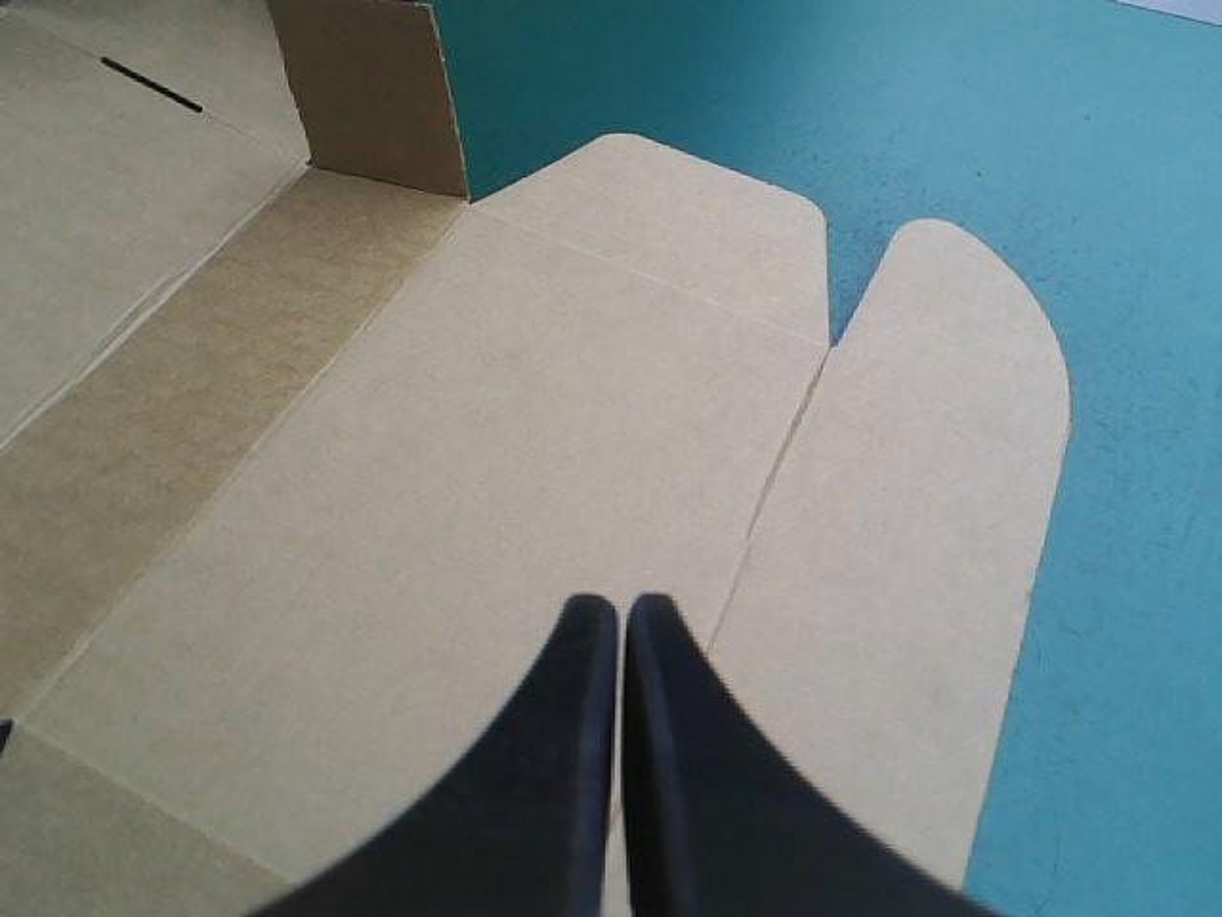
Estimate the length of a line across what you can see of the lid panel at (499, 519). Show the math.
Actual size ≈ 27.1 cm
Endpoints: (218, 837), (696, 298)
Apparent size = √((696 - 218)² + (837 - 298)²) = 720 px
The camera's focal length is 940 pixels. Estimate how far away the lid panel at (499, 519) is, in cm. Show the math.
Distance from the camera = focal length × actual size / apparent size = 940 × 27.1 / 720 = 35.4 cm
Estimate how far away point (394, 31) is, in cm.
37.6
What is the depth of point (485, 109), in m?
0.514
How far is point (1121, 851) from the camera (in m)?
0.292
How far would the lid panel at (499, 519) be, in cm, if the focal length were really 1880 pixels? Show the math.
Distance from the camera = focal length × actual size / apparent size = 1880 × 27.1 / 720 = 70.8 cm
